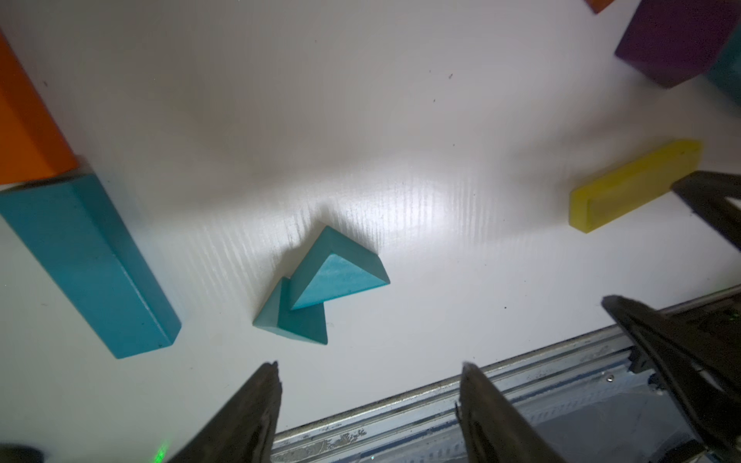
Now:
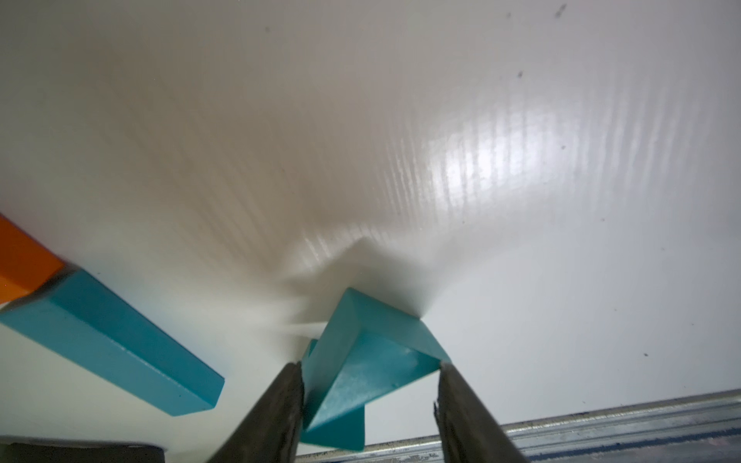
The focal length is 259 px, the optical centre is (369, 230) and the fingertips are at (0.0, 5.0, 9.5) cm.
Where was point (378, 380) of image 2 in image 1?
[339, 285]
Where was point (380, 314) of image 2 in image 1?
[348, 245]
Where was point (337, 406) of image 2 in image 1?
[312, 297]
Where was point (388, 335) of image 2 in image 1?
[350, 259]
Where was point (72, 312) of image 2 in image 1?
[83, 203]
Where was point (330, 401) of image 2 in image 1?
[307, 292]
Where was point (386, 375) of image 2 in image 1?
[345, 284]
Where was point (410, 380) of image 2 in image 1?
[361, 290]
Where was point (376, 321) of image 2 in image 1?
[343, 249]
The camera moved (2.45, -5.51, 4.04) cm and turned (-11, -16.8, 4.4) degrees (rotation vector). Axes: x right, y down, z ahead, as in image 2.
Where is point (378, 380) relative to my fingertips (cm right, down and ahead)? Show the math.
Same point in image 1: (339, 285)
Lens distortion: small
With the camera's turn undone = (339, 285) rotated by (11, 16.8, -4.4) degrees = (418, 234)
Parallax in y = 234 - 380 = -146 px
Pixels from centre = 234 - 230 = 4 px
Depth = (focal length * move down - pixels from centre * move ahead) / parallax = (259 * (-5.51) - 4 * 4.04) / (-146) = (-1427.09 - 16.16) / (-146) = -1443.25 / (-146) = 9.9 cm
Right of the camera ≈ 0.3 cm
Down from the camera ≈ 5.4 cm
From the fingertips = (right, down, depth) - fingertips = (0.3, 5.4, 9.9) - (0.0, 5.0, 9.5) = (0.3, 0.4, 0.4) cm
Between the fingers? yes
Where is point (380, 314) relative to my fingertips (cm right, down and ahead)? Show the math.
Same point in image 1: (348, 245)
Lens distortion: small
With the camera's turn undone = (348, 245) rotated by (11, 16.8, -4.4) degrees = (424, 193)
Parallax in y = 193 - 314 = -121 px
Pixels from centre = 193 - 230 = -37 px
Depth = (focal length * move down - pixels from centre * move ahead) / parallax = (259 * (-5.51) - (-37) * 4.04) / (-121) = (-1427.09 - (-149.48)) / (-121) = -1277.61 / (-121) = 10.6 cm
Right of the camera ≈ 0.5 cm
Down from the camera ≈ 3.2 cm
From the fingertips = (right, down, depth) - fingertips = (0.5, 3.2, 10.6) - (0.0, 5.0, 9.5) = (0.5, -1.8, 1.1) cm
Between the fingers? no
